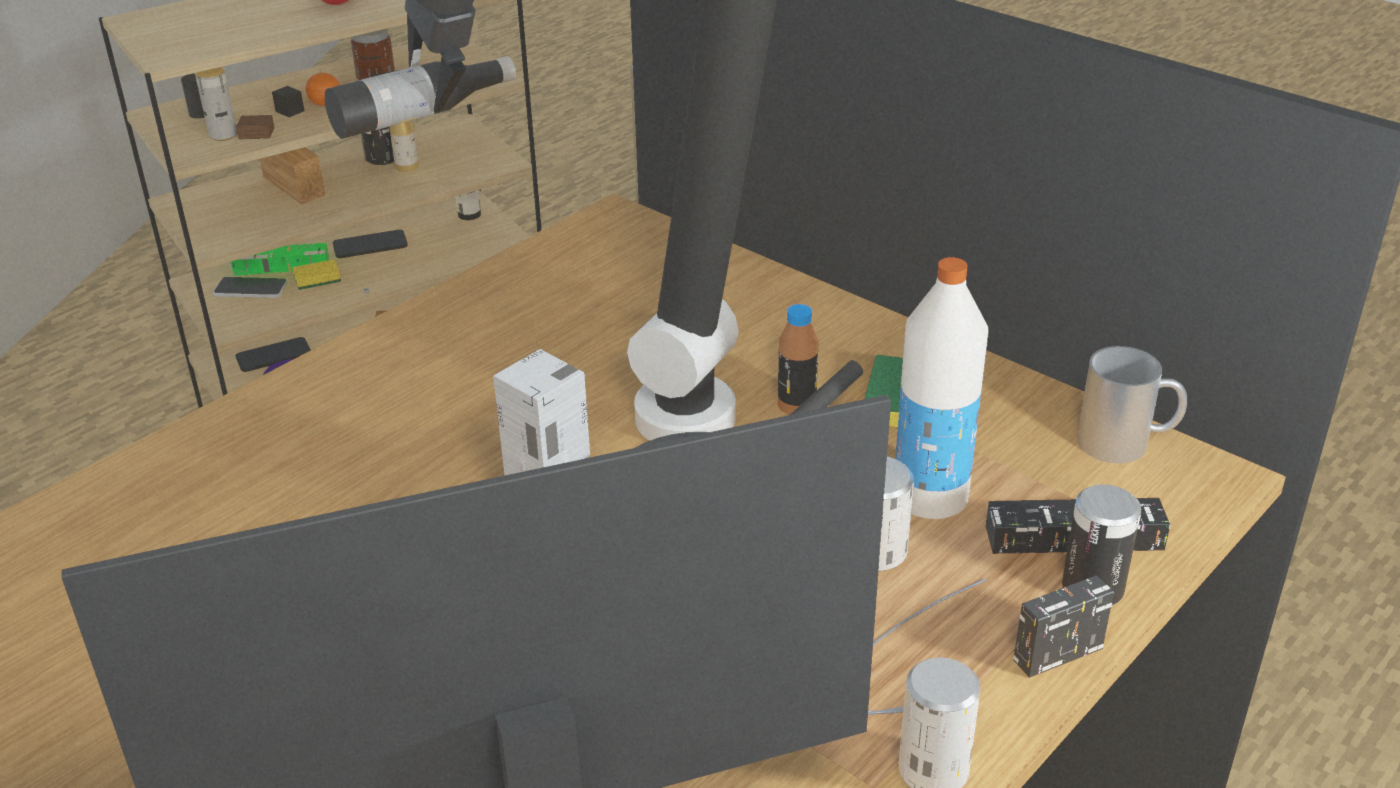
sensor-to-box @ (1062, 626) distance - 1.49 meters
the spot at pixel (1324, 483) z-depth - 3.19 meters
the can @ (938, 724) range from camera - 1.33 meters
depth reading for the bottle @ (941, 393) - 1.62 meters
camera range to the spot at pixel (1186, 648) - 2.09 meters
